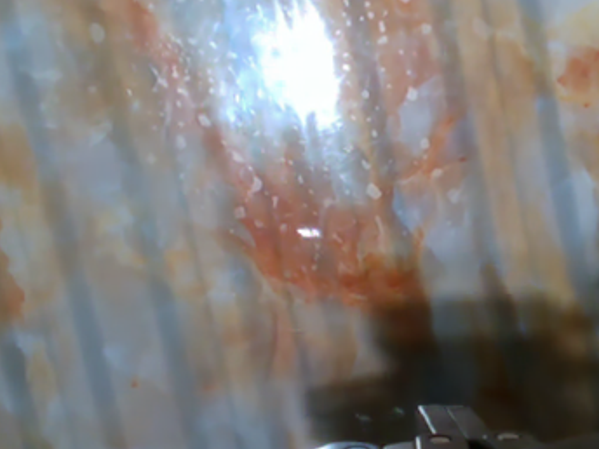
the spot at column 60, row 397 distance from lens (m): 0.444
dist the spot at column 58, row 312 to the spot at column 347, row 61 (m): 0.211
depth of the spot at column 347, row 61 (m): 0.425
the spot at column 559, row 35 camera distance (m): 0.421
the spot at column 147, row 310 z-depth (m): 0.439
